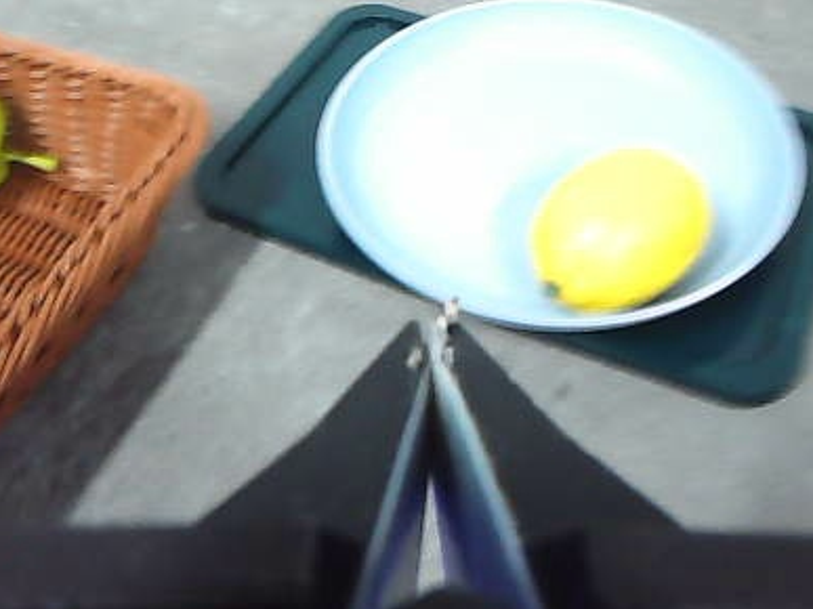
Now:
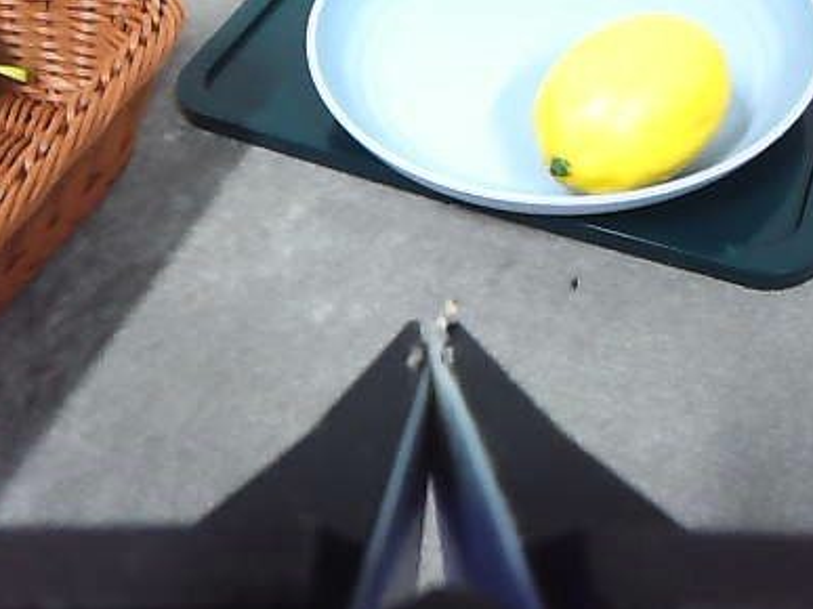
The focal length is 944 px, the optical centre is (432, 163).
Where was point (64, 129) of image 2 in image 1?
[99, 233]
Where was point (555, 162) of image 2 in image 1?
[549, 285]
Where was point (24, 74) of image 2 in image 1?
[52, 165]
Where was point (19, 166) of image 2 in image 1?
[58, 271]
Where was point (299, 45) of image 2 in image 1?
[311, 142]
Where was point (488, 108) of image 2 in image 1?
[486, 215]
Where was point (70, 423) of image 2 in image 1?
[91, 511]
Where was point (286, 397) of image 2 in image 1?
hidden
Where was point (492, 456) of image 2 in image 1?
on the gripper
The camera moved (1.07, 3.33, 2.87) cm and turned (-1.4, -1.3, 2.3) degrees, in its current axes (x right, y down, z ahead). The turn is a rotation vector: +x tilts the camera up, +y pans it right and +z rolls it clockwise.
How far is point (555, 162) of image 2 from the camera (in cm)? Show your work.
Same point in image 1: (549, 285)
Lens distortion: small
Without the rotation = (549, 285) rotated by (1.4, 1.3, -2.3) degrees = (575, 257)
Shift in y = 257 - 162 = 95 px
Pixels from centre = 257 - 163 = 94 px
Depth = (focal length × move down - pixels from centre × move ahead) / shift = (944 × 3.33 - 94 × 2.87) / 95 = (3143.52 - 269.78) / 95 = 2873.74 / 95 = 30.2 cm
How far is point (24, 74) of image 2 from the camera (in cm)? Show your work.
Same point in image 1: (52, 165)
Lens distortion: small
Without the rotation = (52, 165) rotated by (1.4, 1.3, -2.3) degrees = (77, 157)
Shift in y = 157 - 74 = 83 px
Pixels from centre = 157 - 163 = -6 px
Depth = (focal length × move down - pixels from centre × move ahead) / shift = (944 × 3.33 - (-6) × 2.87) / 83 = (3143.52 - (-17.22)) / 83 = 3160.74 / 83 = 38.1 cm
